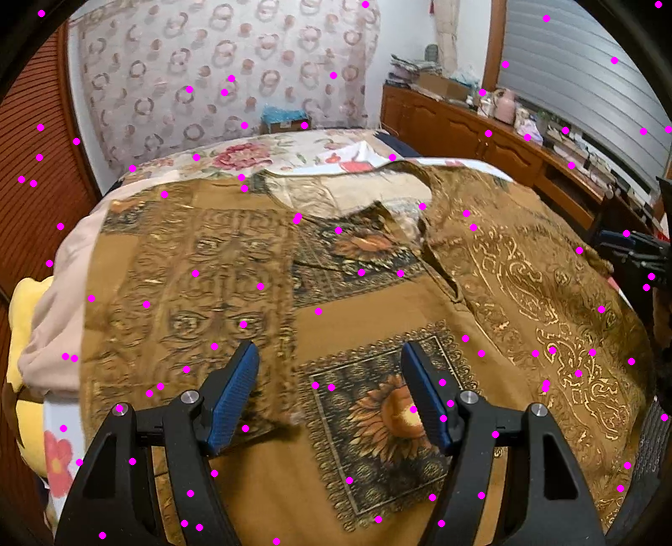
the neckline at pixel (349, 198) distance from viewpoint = 0.25 meters
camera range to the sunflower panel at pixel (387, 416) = 0.12 meters
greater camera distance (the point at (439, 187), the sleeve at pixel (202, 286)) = the point at (439, 187)
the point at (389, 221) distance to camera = 0.22 meters
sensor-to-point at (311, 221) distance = 0.22 meters
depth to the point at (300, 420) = 0.11 meters
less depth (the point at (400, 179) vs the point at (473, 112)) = the point at (400, 179)
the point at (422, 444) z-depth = 0.11 meters
